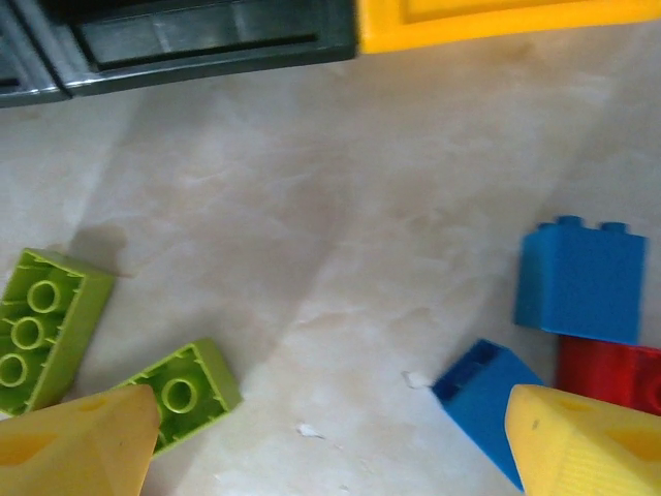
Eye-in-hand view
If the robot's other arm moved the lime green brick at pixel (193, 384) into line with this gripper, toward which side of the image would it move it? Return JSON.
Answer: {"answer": "right"}
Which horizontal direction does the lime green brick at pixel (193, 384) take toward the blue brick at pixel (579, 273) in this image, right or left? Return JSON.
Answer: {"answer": "right"}
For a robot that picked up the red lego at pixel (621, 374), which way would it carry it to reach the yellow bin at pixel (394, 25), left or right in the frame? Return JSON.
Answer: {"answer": "left"}
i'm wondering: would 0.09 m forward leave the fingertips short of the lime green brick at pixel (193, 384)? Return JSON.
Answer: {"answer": false}
